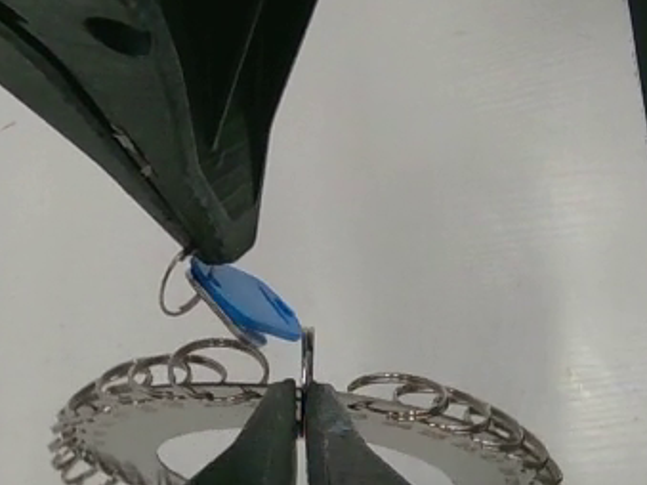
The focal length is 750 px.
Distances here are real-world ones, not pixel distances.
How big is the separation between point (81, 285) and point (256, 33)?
374 mm

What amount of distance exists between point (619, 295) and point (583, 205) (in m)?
0.050

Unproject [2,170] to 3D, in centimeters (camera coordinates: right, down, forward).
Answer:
(-22.8, -5.0, 53.3)

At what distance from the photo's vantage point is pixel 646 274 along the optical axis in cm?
37.0

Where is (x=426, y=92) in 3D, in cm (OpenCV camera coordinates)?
(5.9, -8.5, 43.9)

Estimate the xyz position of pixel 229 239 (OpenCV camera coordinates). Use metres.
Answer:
(-0.020, 0.000, 0.157)

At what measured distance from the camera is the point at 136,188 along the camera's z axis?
14.3 cm

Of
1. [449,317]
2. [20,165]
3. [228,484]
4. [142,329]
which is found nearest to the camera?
[228,484]

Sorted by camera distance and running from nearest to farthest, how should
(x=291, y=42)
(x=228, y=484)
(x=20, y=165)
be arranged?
(x=228, y=484), (x=291, y=42), (x=20, y=165)

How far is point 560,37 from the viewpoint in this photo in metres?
0.422

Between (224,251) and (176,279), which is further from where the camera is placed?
(176,279)

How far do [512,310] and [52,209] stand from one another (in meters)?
0.312

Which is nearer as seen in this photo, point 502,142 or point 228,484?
point 228,484

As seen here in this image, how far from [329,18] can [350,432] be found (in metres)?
0.400

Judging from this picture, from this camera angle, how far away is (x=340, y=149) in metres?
0.447

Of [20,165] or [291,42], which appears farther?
[20,165]

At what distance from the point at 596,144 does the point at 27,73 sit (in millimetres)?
339

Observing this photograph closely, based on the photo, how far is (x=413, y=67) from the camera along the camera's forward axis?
0.447 meters

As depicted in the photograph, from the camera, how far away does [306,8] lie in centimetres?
14.7

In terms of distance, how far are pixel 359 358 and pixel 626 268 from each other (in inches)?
5.65

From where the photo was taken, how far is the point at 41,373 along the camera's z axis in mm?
473

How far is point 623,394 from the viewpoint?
0.357 m

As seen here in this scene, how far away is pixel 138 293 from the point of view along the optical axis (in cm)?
46.5
